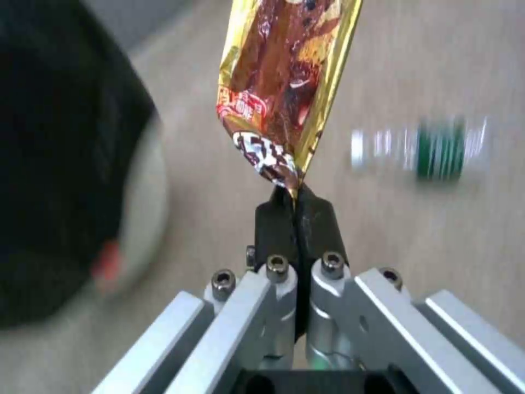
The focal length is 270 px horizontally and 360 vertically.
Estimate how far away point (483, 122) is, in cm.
42.7
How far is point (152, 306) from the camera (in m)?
0.367
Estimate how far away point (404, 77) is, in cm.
51.4
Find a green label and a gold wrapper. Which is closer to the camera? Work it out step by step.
Green label: at (442, 145), depth ~ 35.7 cm
Gold wrapper: at (287, 47), depth ~ 11.9 cm
Compare the depths: 11.9 < 35.7
Closer: gold wrapper
